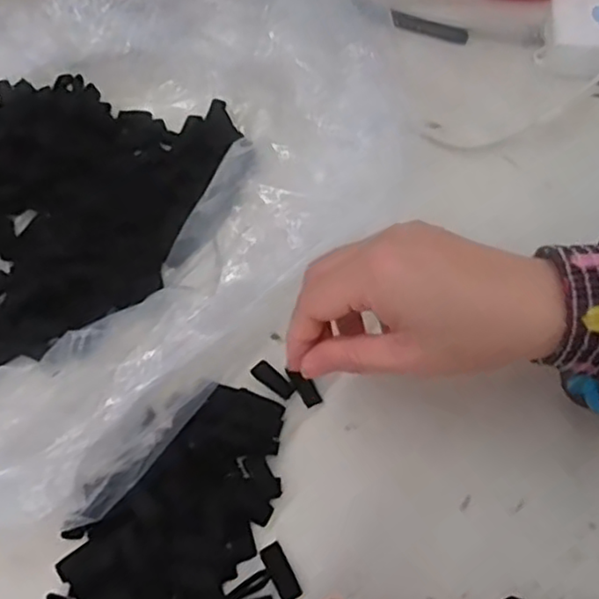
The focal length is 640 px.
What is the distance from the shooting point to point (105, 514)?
1.023 ft

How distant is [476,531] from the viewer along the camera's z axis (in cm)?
29.7

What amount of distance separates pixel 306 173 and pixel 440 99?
13.2 cm

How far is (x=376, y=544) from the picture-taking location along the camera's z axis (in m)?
0.305

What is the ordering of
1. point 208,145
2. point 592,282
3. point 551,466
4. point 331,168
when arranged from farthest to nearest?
point 208,145 > point 331,168 > point 551,466 > point 592,282

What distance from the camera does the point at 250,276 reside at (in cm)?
32.3

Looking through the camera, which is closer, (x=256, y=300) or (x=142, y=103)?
(x=256, y=300)

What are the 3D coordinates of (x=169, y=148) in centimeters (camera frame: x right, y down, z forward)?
(-8.6, -10.3, 44.4)

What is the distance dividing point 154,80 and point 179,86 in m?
0.018

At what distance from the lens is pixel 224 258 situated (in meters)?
0.325

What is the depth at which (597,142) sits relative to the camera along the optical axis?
40.3 cm

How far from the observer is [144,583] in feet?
0.953

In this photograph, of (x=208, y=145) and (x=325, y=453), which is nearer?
(x=325, y=453)

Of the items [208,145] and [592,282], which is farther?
[208,145]

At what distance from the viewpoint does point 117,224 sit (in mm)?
393

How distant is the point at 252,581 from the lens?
299 mm

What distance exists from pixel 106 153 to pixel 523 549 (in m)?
0.355

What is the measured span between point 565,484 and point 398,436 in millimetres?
84

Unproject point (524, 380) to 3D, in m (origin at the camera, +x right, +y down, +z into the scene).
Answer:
(0.118, 0.042, 0.324)

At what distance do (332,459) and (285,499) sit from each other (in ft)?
0.096

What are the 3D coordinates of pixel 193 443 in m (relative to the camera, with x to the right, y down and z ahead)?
(-0.051, 0.070, 0.327)

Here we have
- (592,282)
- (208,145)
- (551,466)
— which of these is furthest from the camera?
(208,145)

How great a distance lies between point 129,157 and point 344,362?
0.242 m
